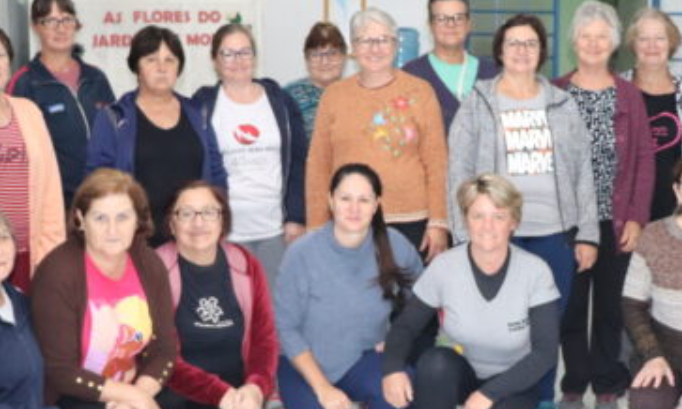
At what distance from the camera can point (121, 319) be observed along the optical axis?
306 cm

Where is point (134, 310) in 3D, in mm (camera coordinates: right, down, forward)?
(-593, 310, 3094)

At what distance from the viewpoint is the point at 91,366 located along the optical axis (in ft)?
9.94

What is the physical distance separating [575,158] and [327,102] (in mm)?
901

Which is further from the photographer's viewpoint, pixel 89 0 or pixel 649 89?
pixel 89 0

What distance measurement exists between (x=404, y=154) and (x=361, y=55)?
0.38 m

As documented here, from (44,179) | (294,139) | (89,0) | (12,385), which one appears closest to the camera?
(12,385)

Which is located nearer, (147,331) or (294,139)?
(147,331)

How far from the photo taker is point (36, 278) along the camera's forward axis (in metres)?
2.97

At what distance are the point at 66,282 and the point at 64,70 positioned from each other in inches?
49.3

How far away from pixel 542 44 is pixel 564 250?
28.7 inches

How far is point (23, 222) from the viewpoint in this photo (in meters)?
3.23

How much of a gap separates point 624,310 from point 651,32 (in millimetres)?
1053

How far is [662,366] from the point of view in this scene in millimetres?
3232

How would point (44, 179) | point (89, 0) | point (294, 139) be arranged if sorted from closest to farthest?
point (44, 179) < point (294, 139) < point (89, 0)

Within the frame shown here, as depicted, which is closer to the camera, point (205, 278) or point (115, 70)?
point (205, 278)

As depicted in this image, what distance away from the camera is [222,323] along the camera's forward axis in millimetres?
3362

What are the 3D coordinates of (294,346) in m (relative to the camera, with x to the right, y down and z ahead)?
(-0.15, 0.46, 3.38)

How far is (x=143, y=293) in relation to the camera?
10.3 ft

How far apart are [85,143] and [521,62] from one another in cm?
157

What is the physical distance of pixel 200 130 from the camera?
3.73 meters

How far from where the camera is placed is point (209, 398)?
3.33 metres

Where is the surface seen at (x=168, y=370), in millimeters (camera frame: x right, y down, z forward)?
(-509, 495, 3146)
